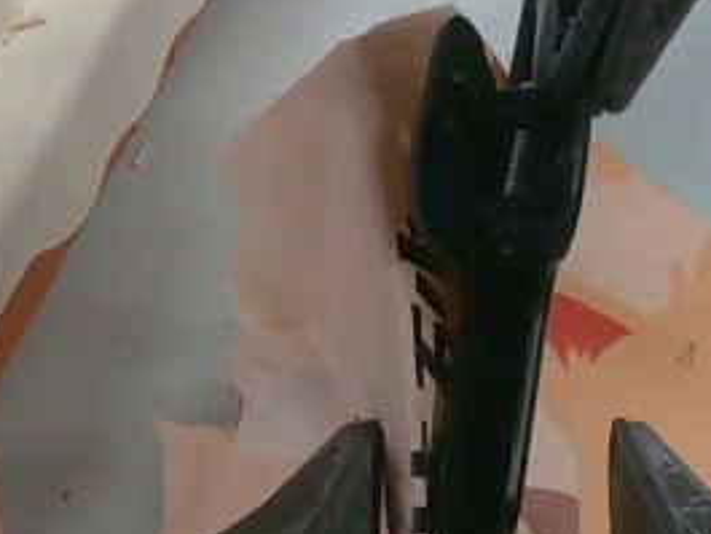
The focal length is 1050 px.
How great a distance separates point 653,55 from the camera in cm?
13.0

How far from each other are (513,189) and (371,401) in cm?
3.5

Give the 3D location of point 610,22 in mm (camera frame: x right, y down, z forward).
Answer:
(31, -30, 125)

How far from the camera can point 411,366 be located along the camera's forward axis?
14.2 cm

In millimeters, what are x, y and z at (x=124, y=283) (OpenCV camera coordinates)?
(-69, 5, 333)

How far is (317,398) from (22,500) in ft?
0.630

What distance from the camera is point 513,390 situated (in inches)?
5.56

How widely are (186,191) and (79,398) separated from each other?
0.071 m

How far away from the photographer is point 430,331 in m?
0.145

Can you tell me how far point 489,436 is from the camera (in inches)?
5.54

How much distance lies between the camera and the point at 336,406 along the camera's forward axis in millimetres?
151

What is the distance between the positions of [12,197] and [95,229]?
0.383ft

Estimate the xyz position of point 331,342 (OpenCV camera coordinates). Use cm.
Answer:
(-0.3, 1.1, 15.1)

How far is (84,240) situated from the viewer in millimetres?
339

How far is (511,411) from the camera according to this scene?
0.463ft

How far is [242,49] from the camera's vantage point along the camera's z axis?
0.353 m
